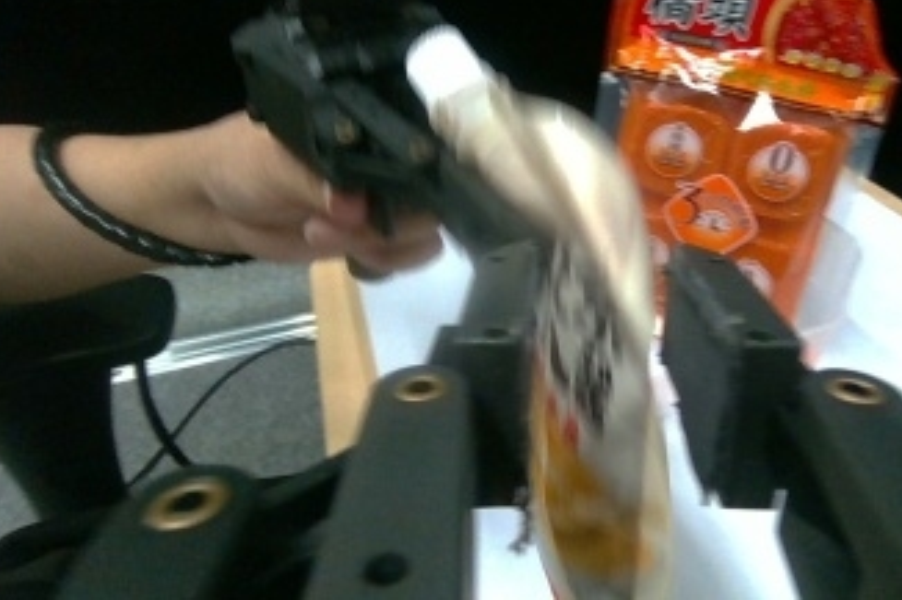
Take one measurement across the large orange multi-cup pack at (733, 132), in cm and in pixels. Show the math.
True span ≈ 17.9 cm
Endpoints: (599, 112), (872, 154)
Span in pixels = √((872 − 599)² + (154 − 112)²) = 276 px
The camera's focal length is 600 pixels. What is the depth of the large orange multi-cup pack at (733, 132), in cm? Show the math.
Distance from the camera = focal length × true span / span in pixels = 600 × 17.9 / 276 = 38.9 cm
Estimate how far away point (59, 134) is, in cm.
29.1
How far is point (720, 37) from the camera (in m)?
0.384
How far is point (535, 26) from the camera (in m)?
1.067
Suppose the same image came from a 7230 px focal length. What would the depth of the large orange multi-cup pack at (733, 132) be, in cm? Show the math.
Distance from the camera = focal length × true span / span in pixels = 7230 × 17.9 / 276 = 468.9 cm
